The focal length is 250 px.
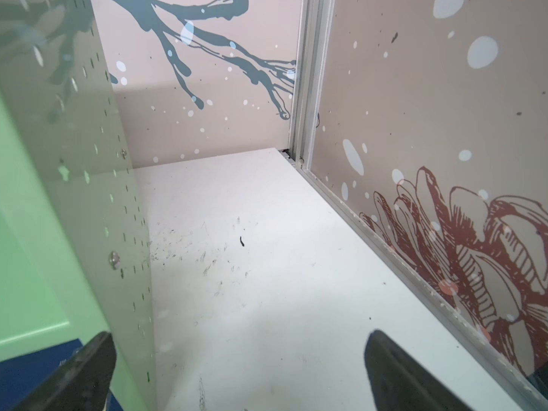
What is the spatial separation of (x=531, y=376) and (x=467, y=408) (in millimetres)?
284

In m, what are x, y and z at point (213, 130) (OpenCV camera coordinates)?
(-0.119, -0.137, 0.477)

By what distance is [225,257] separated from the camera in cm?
29.4

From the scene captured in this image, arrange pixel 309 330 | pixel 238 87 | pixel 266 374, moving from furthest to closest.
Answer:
pixel 238 87, pixel 309 330, pixel 266 374

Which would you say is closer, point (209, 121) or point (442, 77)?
point (442, 77)

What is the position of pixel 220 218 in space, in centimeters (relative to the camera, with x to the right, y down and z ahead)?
(-7.6, 1.7, 34.7)

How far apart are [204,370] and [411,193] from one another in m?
0.30

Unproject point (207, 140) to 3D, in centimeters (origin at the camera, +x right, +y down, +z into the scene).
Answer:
(-13.3, -11.9, 48.3)

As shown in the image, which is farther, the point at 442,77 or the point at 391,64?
the point at 391,64

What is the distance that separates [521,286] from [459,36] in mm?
217

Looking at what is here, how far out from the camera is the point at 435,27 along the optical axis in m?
0.27

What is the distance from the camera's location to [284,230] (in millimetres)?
338

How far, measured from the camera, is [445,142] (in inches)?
11.34

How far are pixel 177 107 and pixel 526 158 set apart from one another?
44.2cm

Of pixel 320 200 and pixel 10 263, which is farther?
pixel 320 200

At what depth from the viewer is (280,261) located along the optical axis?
0.30 metres

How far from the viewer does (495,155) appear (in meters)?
0.25

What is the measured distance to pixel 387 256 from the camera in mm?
366

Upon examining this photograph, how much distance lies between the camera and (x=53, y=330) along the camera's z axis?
0.09 meters

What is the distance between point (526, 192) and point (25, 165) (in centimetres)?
32.5

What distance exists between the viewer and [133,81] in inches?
15.06

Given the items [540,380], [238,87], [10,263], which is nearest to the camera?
[10,263]

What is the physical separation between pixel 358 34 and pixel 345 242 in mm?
268
